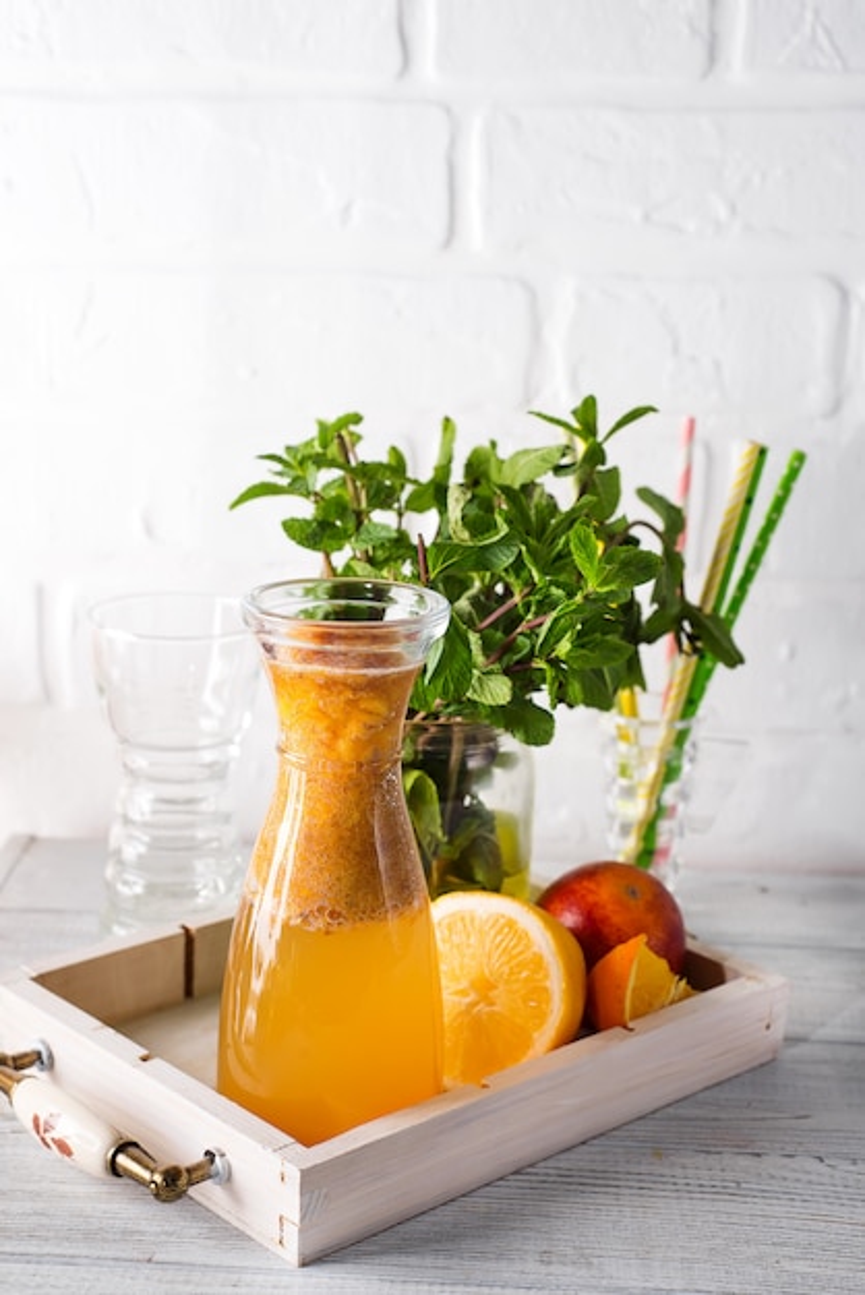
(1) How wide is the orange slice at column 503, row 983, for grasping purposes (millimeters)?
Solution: Roughly 68 millimeters.
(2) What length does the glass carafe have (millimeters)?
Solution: Roughly 208 millimeters.
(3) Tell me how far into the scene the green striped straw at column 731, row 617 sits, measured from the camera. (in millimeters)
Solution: Roughly 1244 millimeters.
